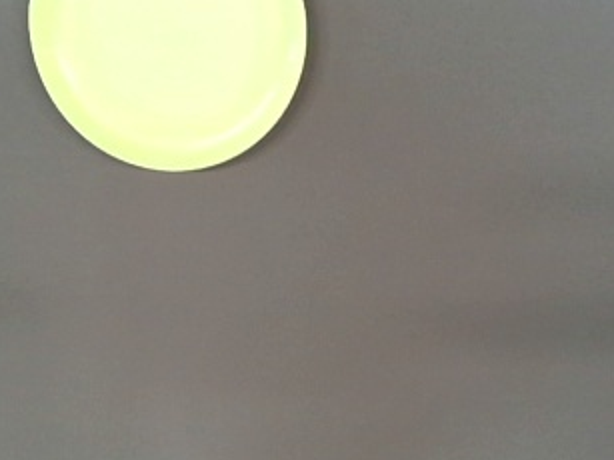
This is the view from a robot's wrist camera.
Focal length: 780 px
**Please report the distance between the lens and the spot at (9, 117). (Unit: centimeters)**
55.6 cm.

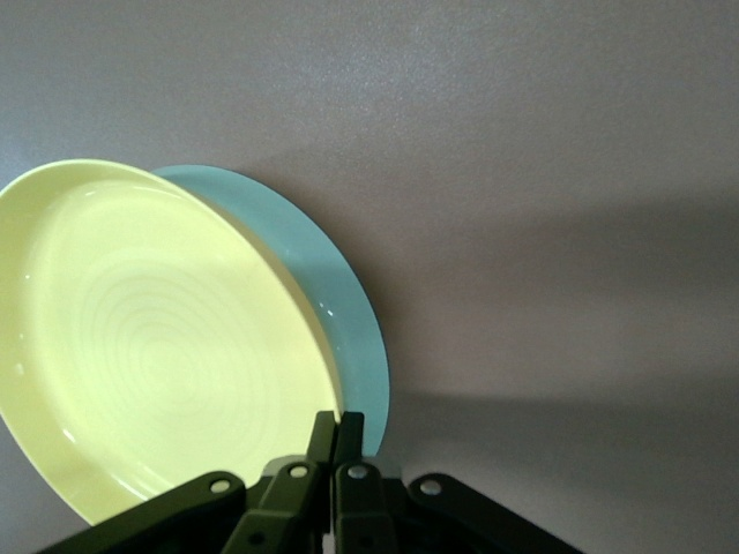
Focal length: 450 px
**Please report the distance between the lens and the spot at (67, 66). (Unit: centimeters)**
20.2 cm.

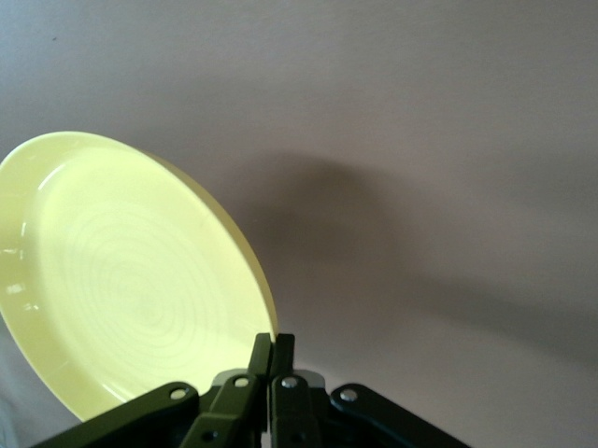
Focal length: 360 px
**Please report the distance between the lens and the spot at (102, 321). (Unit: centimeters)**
21.8 cm.

